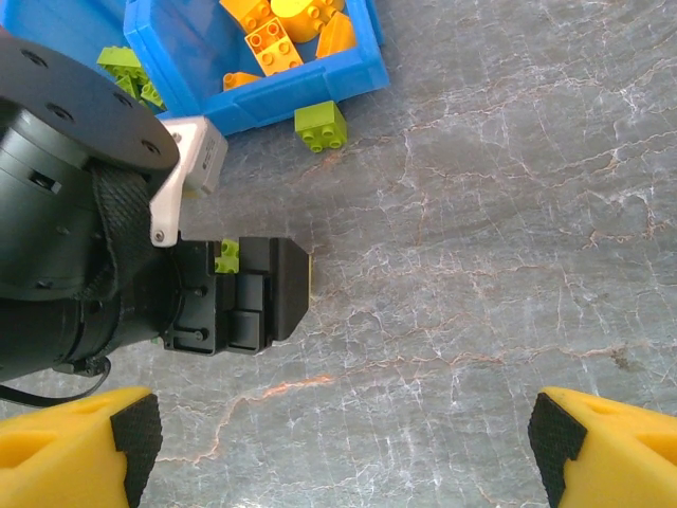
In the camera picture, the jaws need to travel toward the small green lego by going up.
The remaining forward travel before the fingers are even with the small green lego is 248 mm.
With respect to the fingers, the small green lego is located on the left.
